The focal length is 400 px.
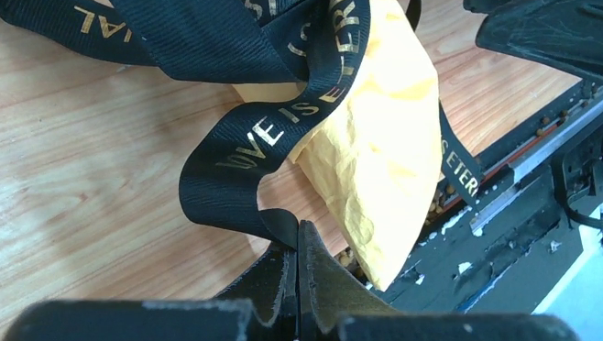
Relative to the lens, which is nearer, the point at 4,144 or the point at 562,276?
the point at 4,144

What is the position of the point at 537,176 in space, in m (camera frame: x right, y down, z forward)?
(0.188, 0.005, 0.313)

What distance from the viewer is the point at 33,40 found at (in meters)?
0.13

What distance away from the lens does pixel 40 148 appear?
13.5 centimetres

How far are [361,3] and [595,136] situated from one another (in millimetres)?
329

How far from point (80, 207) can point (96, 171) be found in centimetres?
1.4

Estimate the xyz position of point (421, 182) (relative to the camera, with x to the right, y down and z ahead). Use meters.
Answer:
(0.049, 0.005, 0.162)

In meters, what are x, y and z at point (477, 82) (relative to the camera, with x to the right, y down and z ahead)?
(0.117, -0.058, 0.263)

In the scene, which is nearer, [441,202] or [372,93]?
[372,93]

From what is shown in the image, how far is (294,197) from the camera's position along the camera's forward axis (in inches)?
7.49

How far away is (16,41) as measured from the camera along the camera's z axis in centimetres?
13.0

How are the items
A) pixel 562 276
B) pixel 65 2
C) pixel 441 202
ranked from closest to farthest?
pixel 65 2 → pixel 441 202 → pixel 562 276

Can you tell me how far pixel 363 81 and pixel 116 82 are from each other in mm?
92

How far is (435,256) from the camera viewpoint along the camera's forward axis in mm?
249

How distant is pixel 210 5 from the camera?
101mm

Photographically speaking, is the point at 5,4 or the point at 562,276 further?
the point at 562,276

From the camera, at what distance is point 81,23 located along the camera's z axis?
134mm

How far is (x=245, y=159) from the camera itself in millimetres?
122

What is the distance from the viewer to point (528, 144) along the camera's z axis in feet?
1.05

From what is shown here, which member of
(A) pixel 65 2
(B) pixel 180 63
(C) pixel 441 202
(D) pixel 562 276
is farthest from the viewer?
(D) pixel 562 276

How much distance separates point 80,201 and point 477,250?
0.805ft

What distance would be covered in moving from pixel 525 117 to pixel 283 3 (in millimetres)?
248
